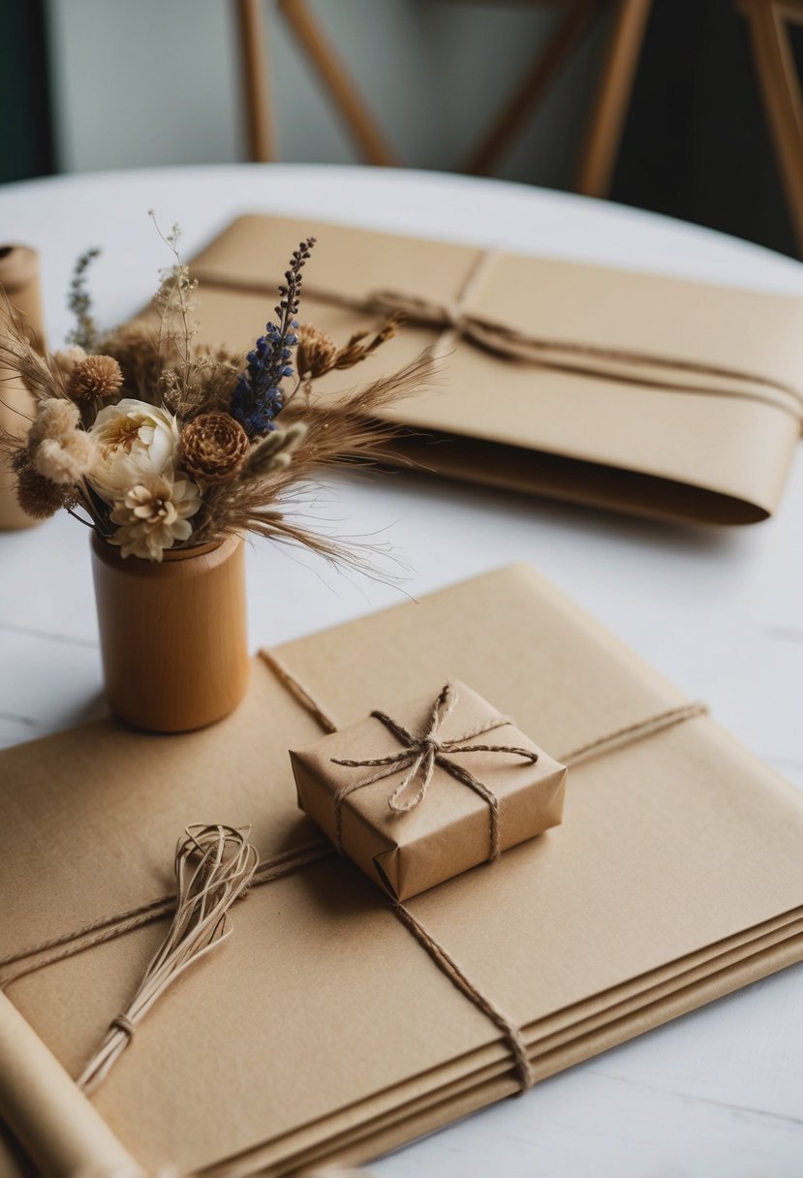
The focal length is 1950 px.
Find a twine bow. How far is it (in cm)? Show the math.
Location: (425, 763)
Edge pixels: (336, 791), (531, 749)
Apparent span = √((531 - 336)² + (791 - 749)²) = 199 px
True span ≈ 7.4 cm
Depth = focal length · true span / apparent span = 1950 · 7.4 / 199 = 72.5 cm
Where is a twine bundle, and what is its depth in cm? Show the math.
Location: (189, 930)
Edge pixels: (87, 1092), (238, 830)
Apparent span = √((238 - 87)² + (1092 - 830)²) = 302 px
True span ≈ 10.9 cm
Depth = focal length · true span / apparent span = 1950 · 10.9 / 302 = 70.4 cm
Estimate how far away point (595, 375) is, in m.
1.008
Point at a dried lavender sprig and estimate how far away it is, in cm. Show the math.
Location: (271, 355)
Edge pixels: (247, 432), (309, 237)
Apparent span = √((309 - 247)² + (432 - 237)²) = 205 px
True span ≈ 7.6 cm
Depth = focal length · true span / apparent span = 1950 · 7.6 / 205 = 72.3 cm
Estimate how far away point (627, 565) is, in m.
0.935
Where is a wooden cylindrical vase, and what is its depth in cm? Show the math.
Location: (172, 634)
Edge pixels: (168, 551), (179, 730)
Apparent span = √((179 - 168)² + (730 - 551)²) = 179 px
True span ≈ 7.1 cm
Depth = focal length · true span / apparent span = 1950 · 7.1 / 179 = 77.3 cm
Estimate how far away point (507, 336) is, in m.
1.026
